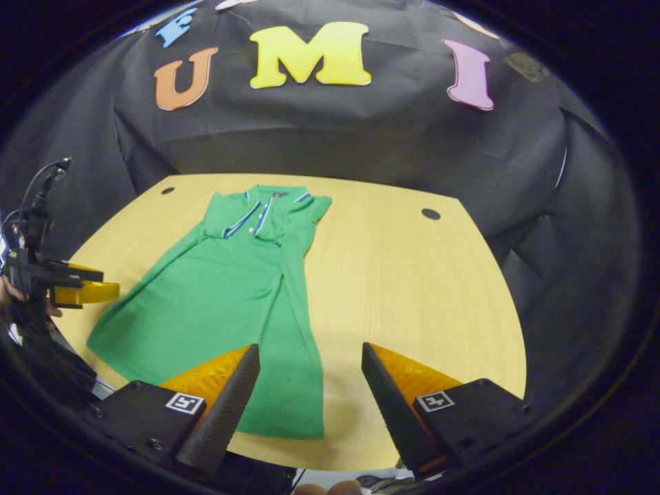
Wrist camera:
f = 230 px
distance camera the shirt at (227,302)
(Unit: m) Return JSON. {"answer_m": 0.293}
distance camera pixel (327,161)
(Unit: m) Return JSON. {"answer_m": 0.629}
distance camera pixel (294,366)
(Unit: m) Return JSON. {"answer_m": 0.230}
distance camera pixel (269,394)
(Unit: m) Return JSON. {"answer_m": 0.196}
